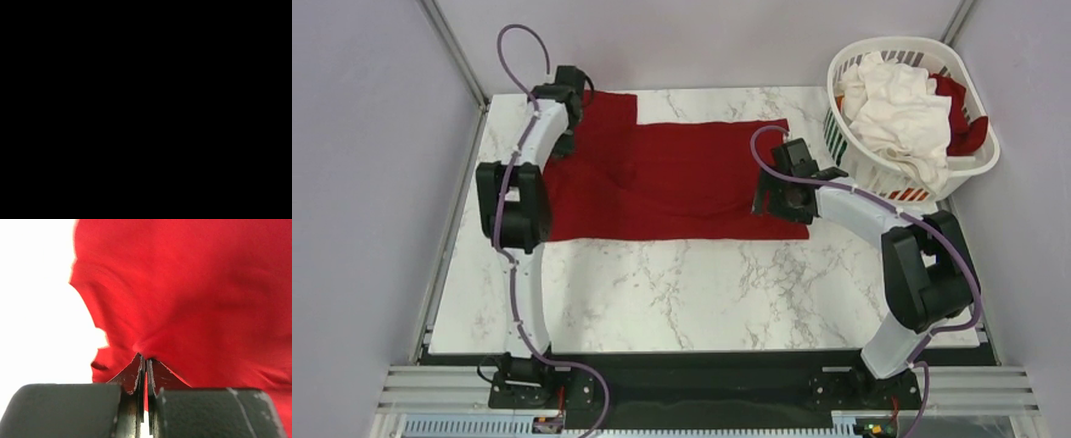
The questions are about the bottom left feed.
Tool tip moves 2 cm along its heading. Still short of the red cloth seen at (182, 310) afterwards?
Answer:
yes
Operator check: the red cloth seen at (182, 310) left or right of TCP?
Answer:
Should be right.
